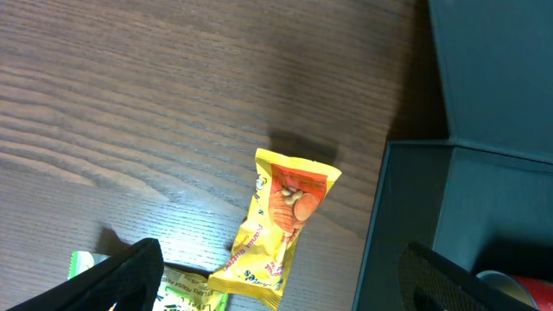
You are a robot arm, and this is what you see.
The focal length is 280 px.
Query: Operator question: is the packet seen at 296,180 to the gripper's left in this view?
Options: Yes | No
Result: No
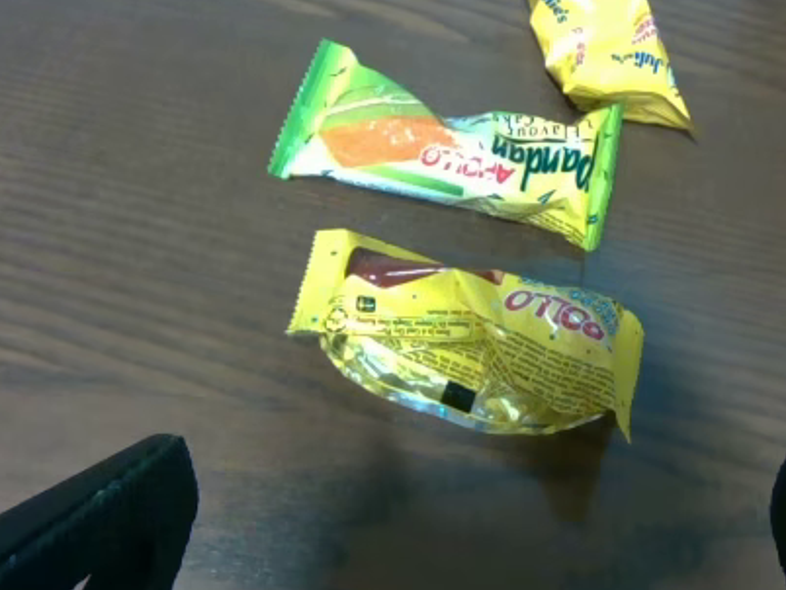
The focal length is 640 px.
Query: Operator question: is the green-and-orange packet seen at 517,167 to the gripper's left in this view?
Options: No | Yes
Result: No
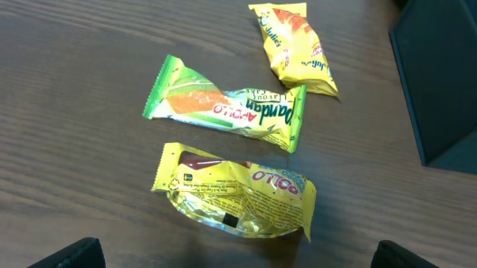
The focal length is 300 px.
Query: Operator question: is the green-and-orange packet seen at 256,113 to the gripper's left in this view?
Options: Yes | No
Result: No
